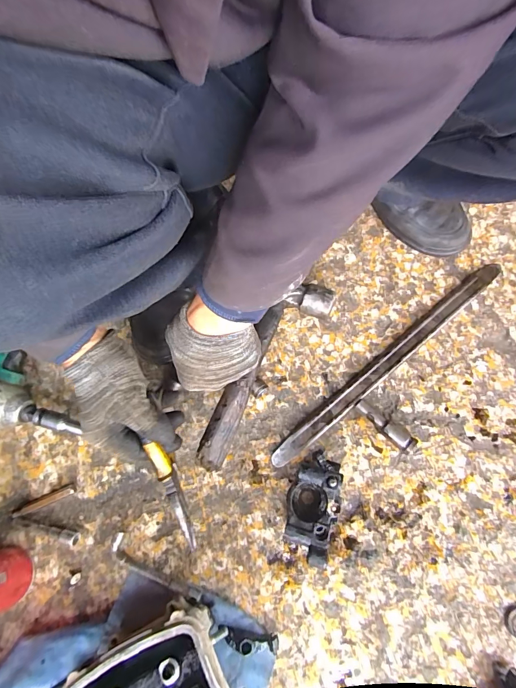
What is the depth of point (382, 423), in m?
0.419
